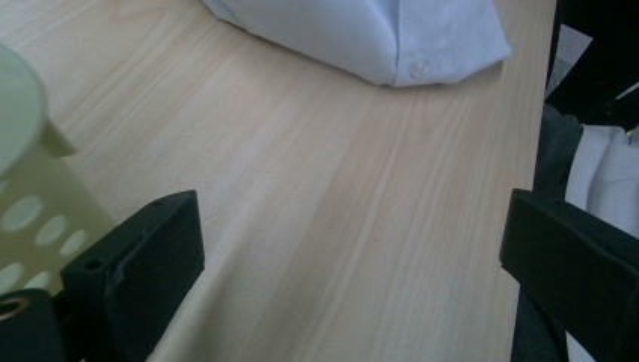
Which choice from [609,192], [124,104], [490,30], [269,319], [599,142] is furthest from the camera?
[599,142]

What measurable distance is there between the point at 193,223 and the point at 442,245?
123 mm

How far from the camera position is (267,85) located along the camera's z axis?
0.178 metres

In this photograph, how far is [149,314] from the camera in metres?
0.068

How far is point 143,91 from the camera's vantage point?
0.522 feet

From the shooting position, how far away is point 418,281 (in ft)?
0.496

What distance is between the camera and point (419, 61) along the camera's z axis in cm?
18.0

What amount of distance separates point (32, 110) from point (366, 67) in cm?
15.4

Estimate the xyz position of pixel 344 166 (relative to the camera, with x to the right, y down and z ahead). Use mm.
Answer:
(13, -8, 168)

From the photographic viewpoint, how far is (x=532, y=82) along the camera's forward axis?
9.41 inches

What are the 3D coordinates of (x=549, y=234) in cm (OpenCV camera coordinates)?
(5.4, 1.3, 7.6)

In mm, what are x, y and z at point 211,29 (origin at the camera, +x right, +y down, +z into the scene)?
(-62, -87, 186)

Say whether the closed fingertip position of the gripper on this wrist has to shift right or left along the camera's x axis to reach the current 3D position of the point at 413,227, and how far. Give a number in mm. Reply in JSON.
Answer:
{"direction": "right", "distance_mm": 37}

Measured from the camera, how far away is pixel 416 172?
178 mm

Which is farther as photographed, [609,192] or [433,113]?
[609,192]

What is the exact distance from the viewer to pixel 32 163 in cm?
7.3

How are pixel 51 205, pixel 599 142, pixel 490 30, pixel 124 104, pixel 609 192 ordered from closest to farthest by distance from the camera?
pixel 51 205
pixel 124 104
pixel 490 30
pixel 609 192
pixel 599 142

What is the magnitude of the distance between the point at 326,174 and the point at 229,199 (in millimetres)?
48

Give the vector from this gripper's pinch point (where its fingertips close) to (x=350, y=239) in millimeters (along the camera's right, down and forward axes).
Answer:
(5, 19, 38)

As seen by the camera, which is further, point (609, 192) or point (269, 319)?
point (609, 192)

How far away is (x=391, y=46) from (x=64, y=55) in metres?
0.162

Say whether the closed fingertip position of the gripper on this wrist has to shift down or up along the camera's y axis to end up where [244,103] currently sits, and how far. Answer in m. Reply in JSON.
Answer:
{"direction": "up", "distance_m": 0.048}

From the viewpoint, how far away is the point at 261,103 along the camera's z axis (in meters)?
0.173

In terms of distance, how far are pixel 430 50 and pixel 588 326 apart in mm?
152

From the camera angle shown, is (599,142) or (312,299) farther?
(599,142)

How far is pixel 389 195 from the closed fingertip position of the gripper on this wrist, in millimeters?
60

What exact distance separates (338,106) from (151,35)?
0.353 feet
